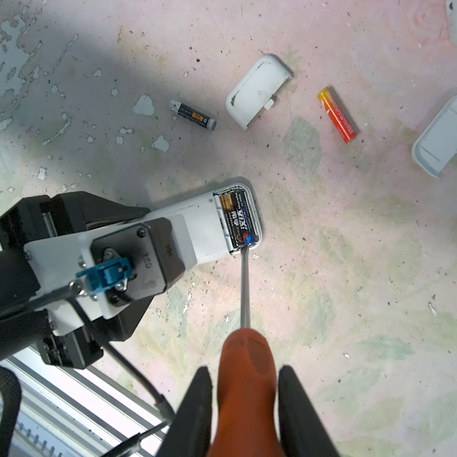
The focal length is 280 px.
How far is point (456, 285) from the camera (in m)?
0.22
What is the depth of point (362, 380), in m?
0.24
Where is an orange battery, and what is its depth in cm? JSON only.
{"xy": [342, 124], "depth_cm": 21.8}
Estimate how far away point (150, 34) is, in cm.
24.7
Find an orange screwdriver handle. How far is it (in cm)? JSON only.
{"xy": [246, 370], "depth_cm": 8.4}
